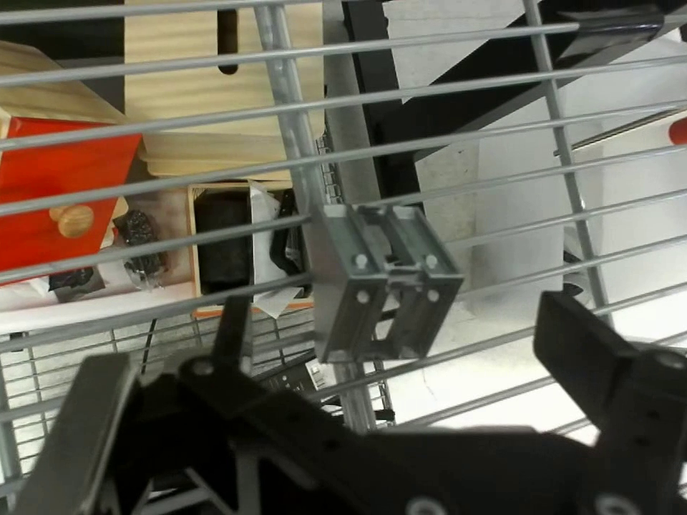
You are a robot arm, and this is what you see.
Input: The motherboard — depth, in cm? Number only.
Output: Can't see any motherboard
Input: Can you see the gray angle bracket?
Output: Yep
